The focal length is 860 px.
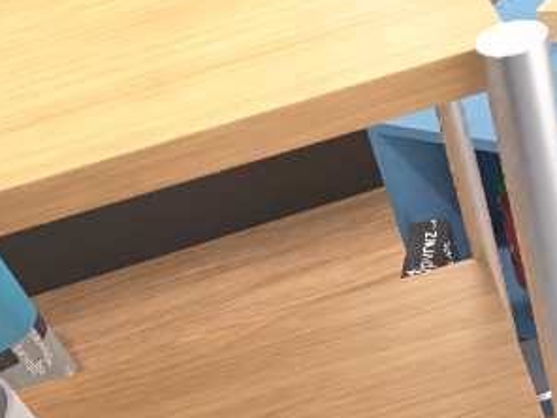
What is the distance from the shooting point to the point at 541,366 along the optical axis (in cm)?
81.8

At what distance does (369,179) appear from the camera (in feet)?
4.06

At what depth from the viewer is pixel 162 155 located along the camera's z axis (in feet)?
0.73

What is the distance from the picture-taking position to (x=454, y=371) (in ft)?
1.66

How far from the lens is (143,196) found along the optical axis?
1.24 m

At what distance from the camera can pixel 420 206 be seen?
0.92 metres

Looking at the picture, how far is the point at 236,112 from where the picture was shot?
0.725 ft

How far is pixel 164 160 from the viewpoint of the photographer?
0.733ft
